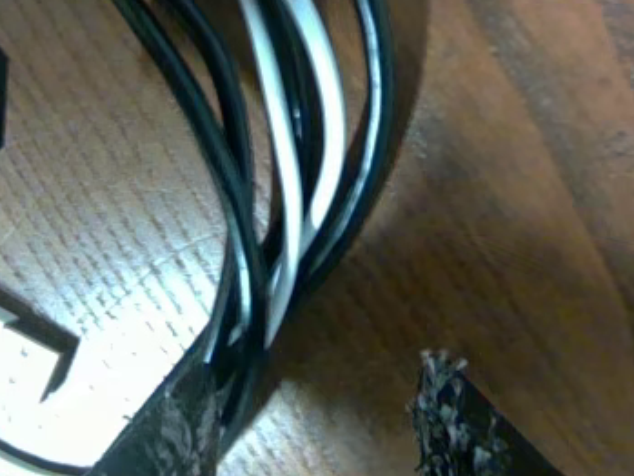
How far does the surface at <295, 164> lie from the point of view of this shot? Approximately 9.9 centimeters.
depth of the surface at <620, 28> Depth: 9.2 centimeters.
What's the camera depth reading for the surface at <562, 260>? 9.9 centimeters or so.
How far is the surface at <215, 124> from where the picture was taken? Close to 10.1 centimeters.
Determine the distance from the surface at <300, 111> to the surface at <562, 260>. Roughly 5.0 centimeters in a straight line.
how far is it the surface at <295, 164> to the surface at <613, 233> About 5.3 centimeters, straight-line.
